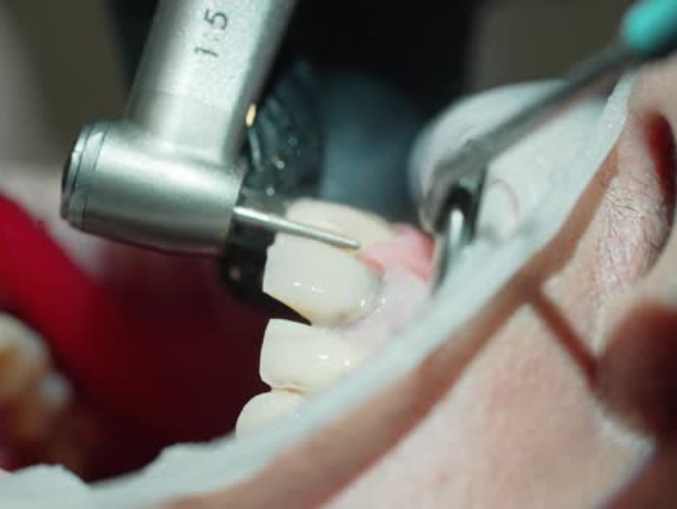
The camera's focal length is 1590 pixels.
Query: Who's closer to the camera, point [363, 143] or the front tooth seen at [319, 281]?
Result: The front tooth seen at [319, 281]
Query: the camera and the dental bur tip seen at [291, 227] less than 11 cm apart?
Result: No
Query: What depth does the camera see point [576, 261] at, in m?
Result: 0.123 m
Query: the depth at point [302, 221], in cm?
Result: 14.0 cm
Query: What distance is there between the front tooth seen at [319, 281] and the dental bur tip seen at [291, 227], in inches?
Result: 0.2 in
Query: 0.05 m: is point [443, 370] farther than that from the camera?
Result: Yes
